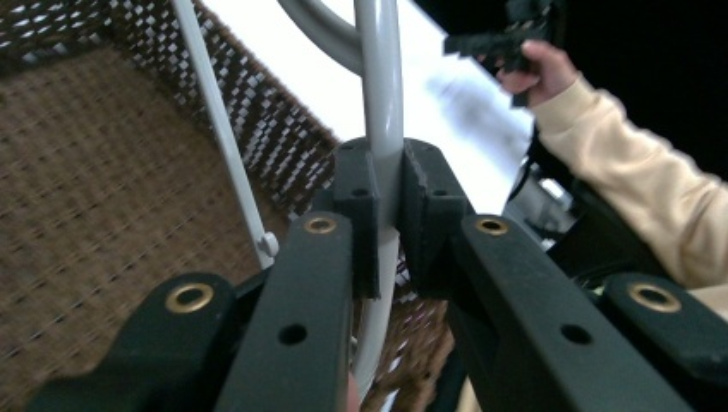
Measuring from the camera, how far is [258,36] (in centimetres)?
44.1

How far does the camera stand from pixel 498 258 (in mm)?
69

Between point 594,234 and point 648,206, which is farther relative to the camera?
point 594,234

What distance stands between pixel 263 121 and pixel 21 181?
0.554 ft

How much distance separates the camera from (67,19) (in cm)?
30.0

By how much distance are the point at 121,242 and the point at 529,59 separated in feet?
1.65

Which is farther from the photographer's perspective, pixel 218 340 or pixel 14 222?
pixel 14 222

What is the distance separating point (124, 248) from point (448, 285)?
0.26 metres

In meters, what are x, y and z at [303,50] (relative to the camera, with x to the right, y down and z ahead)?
(-0.077, -0.197, 0.470)

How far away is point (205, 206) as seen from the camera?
12.20 inches

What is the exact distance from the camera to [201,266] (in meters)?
0.29

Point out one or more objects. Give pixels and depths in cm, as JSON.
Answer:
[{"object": "cream sleeve", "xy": [636, 187], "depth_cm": 51.6}]

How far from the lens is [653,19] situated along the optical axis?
3.442 ft

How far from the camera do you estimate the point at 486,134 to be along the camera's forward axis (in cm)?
59.8

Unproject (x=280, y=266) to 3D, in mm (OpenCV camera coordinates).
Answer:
(-15, 11, 67)

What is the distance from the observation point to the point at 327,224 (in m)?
0.08

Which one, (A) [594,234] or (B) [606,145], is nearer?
(B) [606,145]

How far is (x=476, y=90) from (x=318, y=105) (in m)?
0.34
